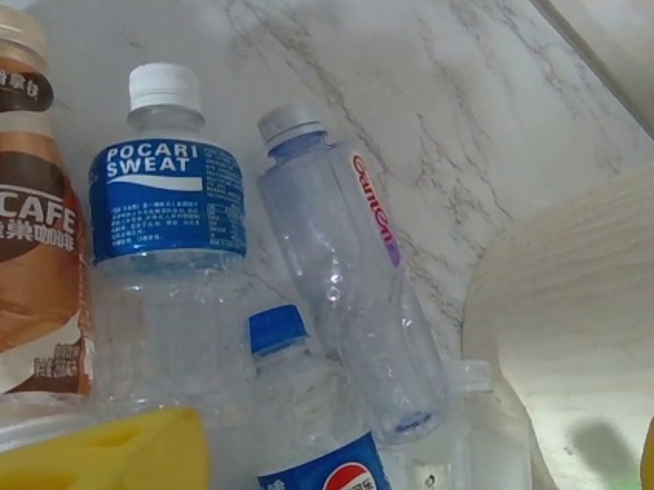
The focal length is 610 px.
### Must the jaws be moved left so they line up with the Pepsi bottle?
Yes.

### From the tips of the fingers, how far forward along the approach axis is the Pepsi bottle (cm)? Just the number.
10.7

